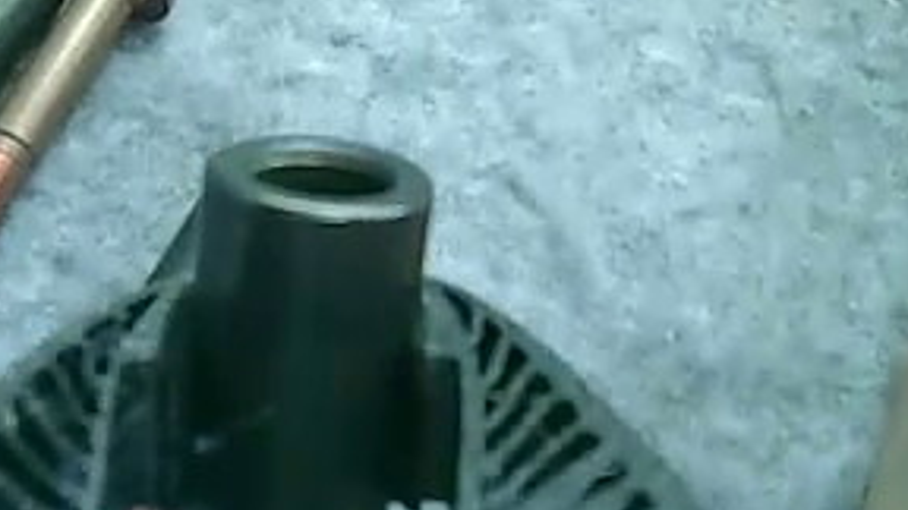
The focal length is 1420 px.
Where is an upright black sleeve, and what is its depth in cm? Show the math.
Location: (294, 379)
Edge pixels: (161, 366), (419, 385)
Span in pixels = √((419 − 161)² + (385 − 366)²) = 259 px
Actual span ≈ 2.1 cm
Depth = focal length × actual span / span in pixels = 1420 × 2.1 / 259 = 11.5 cm
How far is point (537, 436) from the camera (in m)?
0.10
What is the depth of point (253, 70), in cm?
24.5
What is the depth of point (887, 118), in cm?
24.8
